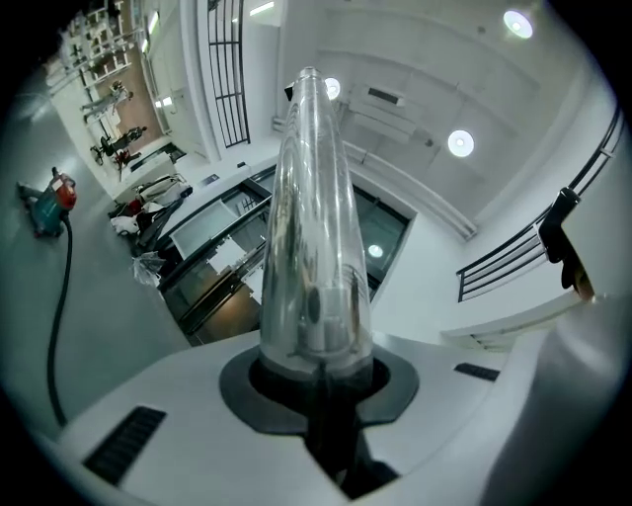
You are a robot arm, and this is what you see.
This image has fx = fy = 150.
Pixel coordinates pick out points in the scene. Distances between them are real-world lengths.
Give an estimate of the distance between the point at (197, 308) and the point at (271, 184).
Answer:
3.19 m
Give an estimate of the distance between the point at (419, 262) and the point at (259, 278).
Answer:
2.73 m
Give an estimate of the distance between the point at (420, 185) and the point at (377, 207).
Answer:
1.17 m
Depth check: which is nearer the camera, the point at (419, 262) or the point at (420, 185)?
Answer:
the point at (419, 262)
